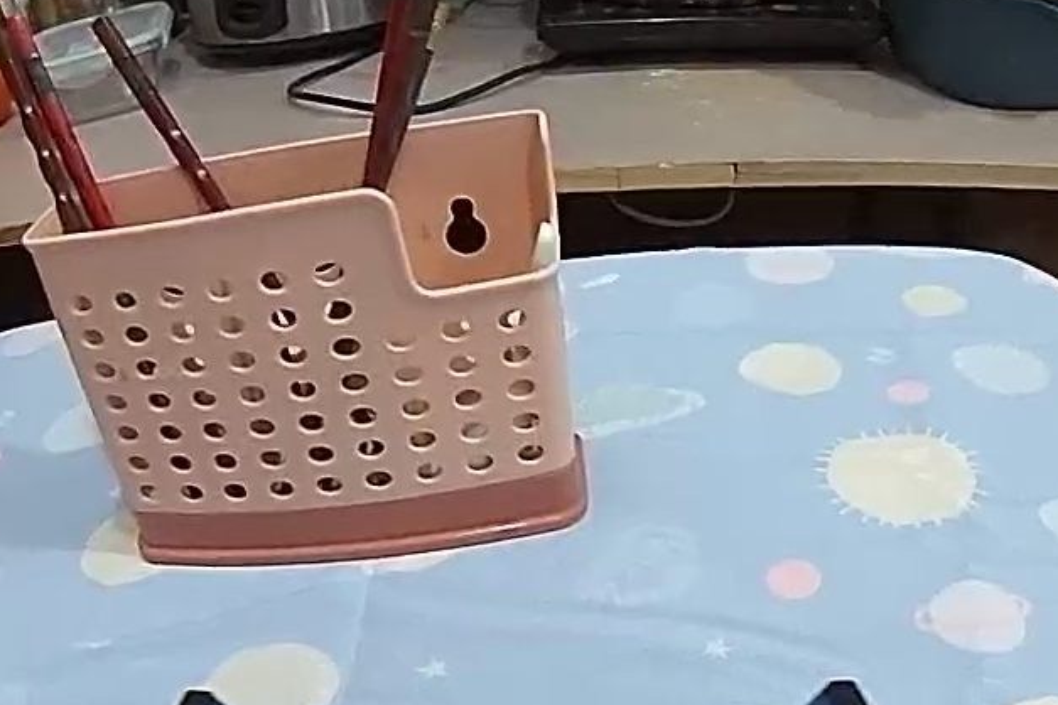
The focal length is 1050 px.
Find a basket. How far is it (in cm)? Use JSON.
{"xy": [321, 370], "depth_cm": 35.9}
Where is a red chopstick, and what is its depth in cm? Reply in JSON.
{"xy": [105, 27], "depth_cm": 35.6}
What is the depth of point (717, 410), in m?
0.454
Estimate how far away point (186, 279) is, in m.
0.338
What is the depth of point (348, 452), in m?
0.379
